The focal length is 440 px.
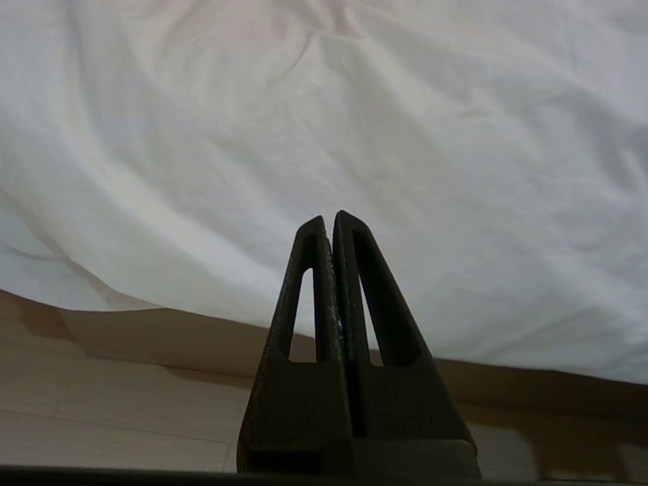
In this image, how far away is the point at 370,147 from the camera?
378 mm

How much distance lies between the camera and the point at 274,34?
41.3 cm

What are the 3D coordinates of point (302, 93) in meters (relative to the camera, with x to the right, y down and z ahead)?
(-0.018, -0.130, 0.382)

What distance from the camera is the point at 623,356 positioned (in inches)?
16.57

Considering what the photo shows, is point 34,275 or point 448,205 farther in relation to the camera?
point 34,275

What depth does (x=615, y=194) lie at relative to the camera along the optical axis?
370mm

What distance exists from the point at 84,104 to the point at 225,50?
133 millimetres

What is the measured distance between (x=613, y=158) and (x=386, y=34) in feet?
0.72

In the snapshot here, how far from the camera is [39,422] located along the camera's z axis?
72.8 cm

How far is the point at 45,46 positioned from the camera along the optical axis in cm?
38.1

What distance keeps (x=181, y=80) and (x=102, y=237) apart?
152 mm

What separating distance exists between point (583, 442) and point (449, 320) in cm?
52.9

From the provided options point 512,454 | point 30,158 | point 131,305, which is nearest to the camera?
point 30,158

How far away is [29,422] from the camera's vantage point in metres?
0.73

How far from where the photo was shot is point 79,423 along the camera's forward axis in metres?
0.73

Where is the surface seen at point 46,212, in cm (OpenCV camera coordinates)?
(-23.9, -2.7, 35.9)

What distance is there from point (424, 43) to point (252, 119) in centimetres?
16.9

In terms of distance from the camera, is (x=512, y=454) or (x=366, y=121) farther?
(x=512, y=454)

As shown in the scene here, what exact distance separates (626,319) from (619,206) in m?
0.10

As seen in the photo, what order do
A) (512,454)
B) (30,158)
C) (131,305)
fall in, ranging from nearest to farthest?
(30,158), (131,305), (512,454)

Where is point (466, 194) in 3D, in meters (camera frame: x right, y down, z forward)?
(0.117, -0.040, 0.368)

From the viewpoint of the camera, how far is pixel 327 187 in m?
0.39

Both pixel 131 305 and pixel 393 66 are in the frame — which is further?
pixel 131 305
